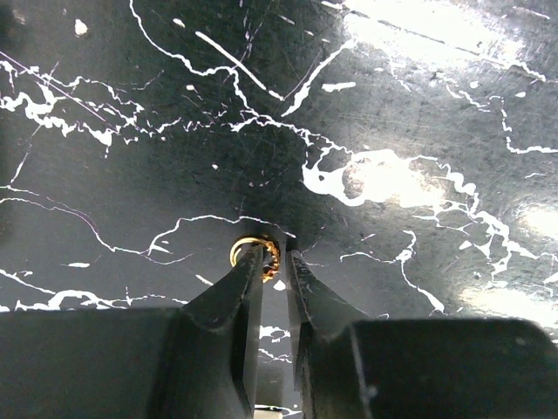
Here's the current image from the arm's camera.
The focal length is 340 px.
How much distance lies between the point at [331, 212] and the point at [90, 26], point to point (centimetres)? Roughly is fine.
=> 11
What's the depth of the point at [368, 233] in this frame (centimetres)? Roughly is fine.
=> 14
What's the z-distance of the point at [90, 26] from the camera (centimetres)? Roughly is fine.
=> 11
